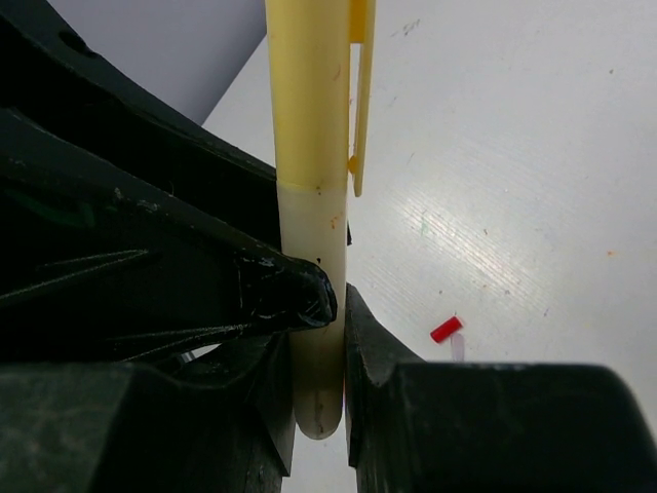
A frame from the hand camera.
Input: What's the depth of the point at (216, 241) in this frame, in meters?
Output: The point at (216, 241) sits about 0.076 m away.
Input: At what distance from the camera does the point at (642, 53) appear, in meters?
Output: It's about 0.378 m away.
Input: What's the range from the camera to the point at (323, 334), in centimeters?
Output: About 10.1 cm from the camera.
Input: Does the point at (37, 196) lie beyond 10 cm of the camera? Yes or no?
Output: No
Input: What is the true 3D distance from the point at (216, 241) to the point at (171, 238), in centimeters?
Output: Roughly 0.8 cm.
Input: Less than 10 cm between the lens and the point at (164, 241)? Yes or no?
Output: Yes
